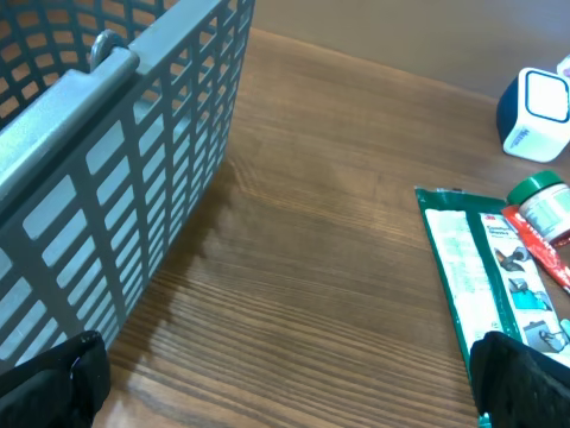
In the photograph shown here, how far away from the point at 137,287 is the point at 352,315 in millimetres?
209

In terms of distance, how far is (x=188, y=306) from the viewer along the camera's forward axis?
1.229ft

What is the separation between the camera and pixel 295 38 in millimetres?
696

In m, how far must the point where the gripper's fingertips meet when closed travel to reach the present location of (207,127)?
0.243

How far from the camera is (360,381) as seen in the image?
14.09 inches

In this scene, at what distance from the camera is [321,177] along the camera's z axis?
1.652 ft

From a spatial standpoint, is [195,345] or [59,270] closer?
[59,270]

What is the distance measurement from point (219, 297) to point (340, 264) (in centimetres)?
13.8

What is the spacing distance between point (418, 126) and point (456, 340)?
0.342 metres

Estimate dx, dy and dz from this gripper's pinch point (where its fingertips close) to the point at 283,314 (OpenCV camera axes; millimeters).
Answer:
(-3, 66, 289)

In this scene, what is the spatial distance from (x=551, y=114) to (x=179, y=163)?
1.851 feet

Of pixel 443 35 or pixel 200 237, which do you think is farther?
pixel 443 35

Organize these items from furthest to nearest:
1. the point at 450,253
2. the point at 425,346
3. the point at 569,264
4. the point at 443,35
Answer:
the point at 443,35, the point at 569,264, the point at 450,253, the point at 425,346

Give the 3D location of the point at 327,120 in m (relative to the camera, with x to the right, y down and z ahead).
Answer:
(0.063, -0.139, 0.575)

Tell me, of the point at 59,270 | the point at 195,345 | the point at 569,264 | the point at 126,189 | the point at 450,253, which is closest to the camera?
the point at 59,270

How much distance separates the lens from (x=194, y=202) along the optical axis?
39.6cm

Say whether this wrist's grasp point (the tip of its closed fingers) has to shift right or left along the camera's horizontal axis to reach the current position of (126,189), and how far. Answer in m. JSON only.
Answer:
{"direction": "left", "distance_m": 0.089}

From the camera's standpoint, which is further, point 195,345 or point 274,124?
point 274,124

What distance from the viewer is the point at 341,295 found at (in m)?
0.407

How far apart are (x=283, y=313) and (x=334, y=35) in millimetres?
516

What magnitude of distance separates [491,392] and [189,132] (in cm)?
23.6

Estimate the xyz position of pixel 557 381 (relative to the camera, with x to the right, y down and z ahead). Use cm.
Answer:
(4.9, 3.0, 6.8)

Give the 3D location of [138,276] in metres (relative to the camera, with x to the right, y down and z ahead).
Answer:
(-0.121, 0.051, 0.320)

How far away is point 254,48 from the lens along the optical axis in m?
0.658

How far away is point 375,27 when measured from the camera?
65.2 centimetres

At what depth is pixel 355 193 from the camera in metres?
0.497

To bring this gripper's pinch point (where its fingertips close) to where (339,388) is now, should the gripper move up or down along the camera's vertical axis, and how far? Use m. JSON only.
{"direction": "down", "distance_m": 0.126}
